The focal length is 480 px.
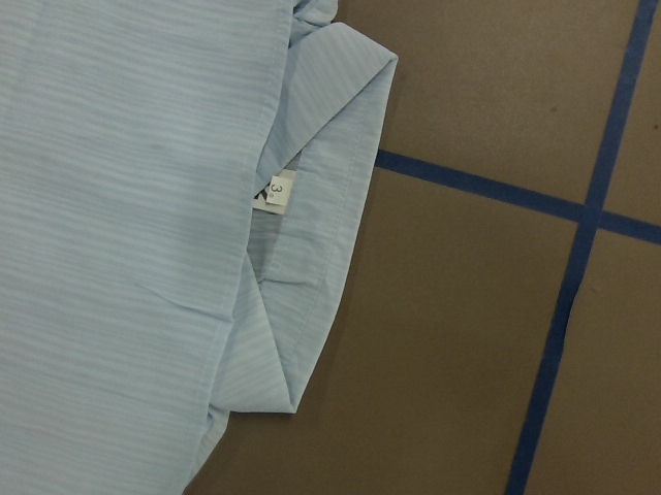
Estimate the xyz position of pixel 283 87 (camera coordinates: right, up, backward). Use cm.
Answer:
(-2.6, 8.7, -26.1)

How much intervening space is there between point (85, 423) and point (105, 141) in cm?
15.2

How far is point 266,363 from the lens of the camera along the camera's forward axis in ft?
0.82

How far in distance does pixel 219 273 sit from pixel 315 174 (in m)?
0.07

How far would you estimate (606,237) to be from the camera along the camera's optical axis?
10.00 inches

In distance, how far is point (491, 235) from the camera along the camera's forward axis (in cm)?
25.6

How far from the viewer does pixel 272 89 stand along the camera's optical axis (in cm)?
26.0

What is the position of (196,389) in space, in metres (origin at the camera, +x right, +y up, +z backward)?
(-0.071, -0.076, -0.252)

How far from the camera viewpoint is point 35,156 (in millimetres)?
260

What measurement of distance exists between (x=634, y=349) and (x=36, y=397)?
0.32 metres

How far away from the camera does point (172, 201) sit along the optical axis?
255 millimetres

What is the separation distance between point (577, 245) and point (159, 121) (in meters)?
0.23

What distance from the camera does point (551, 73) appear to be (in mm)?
261

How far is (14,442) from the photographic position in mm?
257

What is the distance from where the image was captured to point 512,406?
250mm

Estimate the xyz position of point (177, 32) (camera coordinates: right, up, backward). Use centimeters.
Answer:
(-8.5, 11.8, -26.2)

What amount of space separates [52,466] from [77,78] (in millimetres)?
211

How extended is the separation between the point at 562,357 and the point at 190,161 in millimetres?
223
